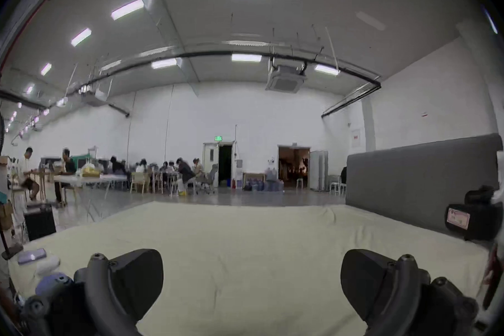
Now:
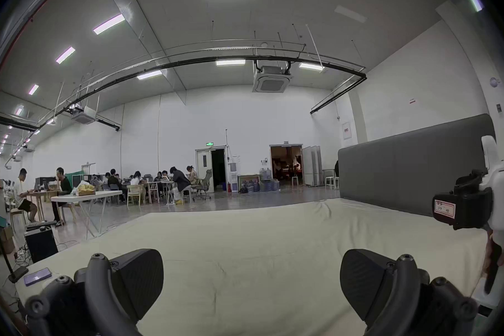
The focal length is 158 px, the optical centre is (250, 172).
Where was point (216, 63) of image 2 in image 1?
[232, 58]
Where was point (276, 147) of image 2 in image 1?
[284, 148]
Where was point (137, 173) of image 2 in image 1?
[143, 161]
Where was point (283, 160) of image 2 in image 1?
[289, 161]
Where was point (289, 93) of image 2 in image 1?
[302, 94]
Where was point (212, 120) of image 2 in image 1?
[223, 115]
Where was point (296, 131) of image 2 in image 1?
[305, 134]
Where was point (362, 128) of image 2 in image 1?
[371, 137]
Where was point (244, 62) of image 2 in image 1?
[260, 58]
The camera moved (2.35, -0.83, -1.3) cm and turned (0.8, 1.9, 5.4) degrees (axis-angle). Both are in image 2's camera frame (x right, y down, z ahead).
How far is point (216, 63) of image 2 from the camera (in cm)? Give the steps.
Same point in image 1: (232, 58)
Lens distortion: too large to triangulate
Depth ≈ 521.1 cm
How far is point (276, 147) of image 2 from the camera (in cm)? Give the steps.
Same point in image 1: (284, 148)
Lens distortion: small
Corrected for the turn = (284, 148) rotated by (-0.8, -1.9, -5.4) degrees = (276, 148)
Shift in y = 148 − 147 = 1 px, too small to triangulate
Depth ≈ 782.7 cm
